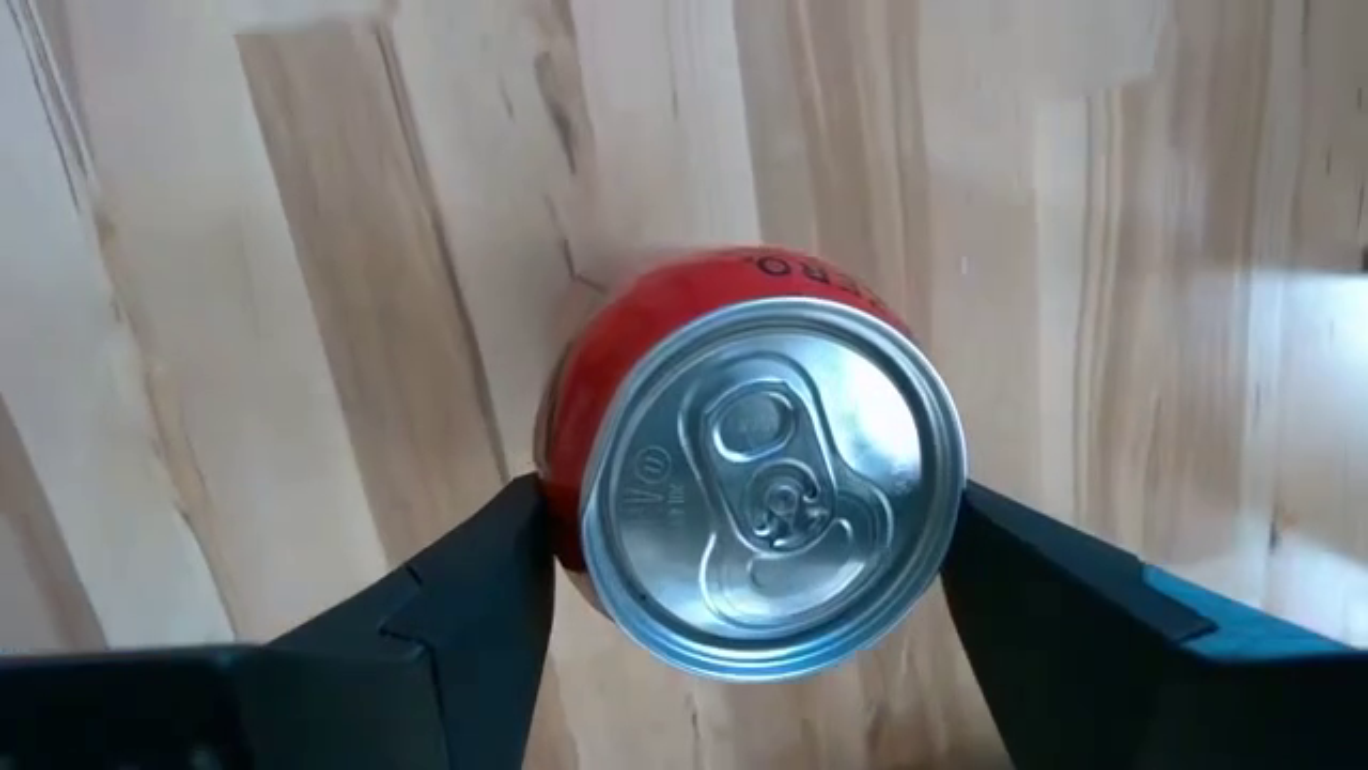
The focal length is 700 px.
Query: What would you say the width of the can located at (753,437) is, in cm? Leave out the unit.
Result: 5.9
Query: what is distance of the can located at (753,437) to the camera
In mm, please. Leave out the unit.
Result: 88
